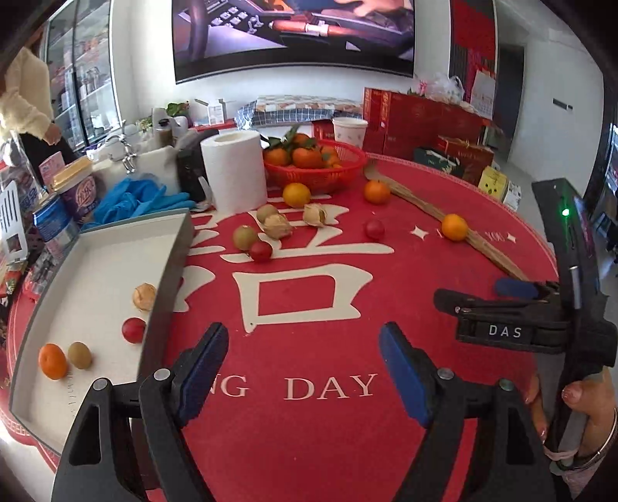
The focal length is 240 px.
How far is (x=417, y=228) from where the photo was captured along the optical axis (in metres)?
0.285

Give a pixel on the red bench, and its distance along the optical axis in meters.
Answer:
[309,444], 0.121 meters

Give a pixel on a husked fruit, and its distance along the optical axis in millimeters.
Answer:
(144, 296), 180 millimeters

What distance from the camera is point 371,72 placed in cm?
136.7

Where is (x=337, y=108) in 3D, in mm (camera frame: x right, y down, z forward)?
(230, -1049, 1346)

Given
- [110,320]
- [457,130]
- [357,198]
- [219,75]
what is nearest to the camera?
[110,320]

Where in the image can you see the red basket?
[321,176]

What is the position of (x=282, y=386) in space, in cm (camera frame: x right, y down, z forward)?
(-1.4, 8.7, 15.2)

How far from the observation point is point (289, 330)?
186 millimetres

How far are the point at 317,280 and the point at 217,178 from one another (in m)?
0.182

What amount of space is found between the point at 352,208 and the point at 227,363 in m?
0.250

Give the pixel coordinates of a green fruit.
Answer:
(80,354)

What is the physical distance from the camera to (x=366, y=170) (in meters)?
0.379

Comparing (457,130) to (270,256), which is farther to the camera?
(457,130)

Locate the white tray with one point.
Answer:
(97,270)

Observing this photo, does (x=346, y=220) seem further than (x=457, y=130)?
No

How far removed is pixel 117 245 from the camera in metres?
0.265

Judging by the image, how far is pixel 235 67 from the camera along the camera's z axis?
125.2cm

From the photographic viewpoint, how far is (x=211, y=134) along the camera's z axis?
362mm

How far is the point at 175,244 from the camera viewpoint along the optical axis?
0.708ft

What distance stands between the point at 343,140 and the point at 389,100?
1089 millimetres

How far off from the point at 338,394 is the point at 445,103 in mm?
1755

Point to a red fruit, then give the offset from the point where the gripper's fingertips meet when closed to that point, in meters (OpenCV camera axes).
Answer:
(133, 329), offset (-0.142, 0.021, 0.026)
